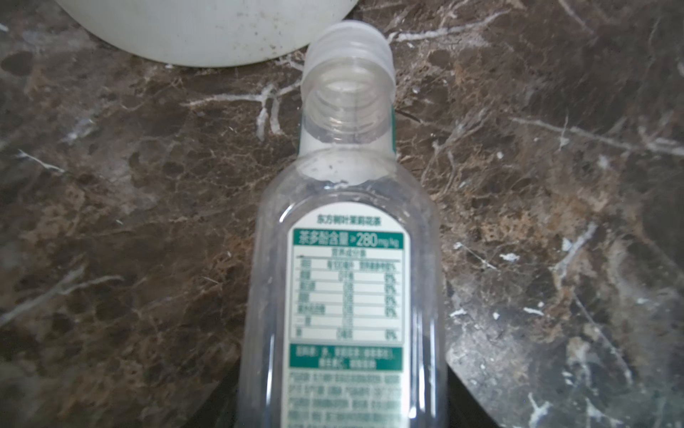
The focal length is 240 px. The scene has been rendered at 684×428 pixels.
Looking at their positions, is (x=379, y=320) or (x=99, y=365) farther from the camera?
(x=99, y=365)

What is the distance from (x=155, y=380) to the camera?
0.335 feet

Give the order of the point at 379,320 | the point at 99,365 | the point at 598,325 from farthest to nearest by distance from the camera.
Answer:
1. the point at 598,325
2. the point at 99,365
3. the point at 379,320

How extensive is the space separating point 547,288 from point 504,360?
4.3 centimetres

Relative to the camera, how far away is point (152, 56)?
0.440ft

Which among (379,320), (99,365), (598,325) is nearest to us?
(379,320)

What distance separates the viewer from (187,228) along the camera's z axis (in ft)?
0.39

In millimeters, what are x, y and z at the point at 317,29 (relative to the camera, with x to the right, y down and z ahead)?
(-13, -103, 143)

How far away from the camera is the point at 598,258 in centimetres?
13.2

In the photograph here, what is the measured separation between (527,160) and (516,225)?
0.04m

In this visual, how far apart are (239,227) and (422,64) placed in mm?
147

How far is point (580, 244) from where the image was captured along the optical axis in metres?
0.13

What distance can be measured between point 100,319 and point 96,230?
3.9 centimetres

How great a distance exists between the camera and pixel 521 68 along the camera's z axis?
0.529 feet

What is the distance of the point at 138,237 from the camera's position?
0.12 m

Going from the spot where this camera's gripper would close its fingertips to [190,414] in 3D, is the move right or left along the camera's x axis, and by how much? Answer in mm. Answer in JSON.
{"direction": "left", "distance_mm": 62}

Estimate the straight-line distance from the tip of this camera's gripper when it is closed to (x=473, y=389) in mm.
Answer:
71

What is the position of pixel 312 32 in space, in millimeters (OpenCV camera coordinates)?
(-16, -102, 144)

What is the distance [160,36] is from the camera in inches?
4.74

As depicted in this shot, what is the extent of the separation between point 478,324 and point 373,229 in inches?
3.72

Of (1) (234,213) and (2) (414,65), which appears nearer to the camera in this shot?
(1) (234,213)

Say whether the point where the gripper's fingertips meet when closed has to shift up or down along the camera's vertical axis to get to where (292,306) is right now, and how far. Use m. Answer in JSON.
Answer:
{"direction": "up", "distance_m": 0.030}

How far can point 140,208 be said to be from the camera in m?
0.12

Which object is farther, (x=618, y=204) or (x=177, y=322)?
(x=618, y=204)

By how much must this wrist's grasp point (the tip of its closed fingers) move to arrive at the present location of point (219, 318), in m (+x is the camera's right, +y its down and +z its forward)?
(-0.054, -0.006, 0.016)

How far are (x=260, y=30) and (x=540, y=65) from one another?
0.18 meters

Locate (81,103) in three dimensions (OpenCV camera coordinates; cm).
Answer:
(-14.0, -5.6, 13.0)
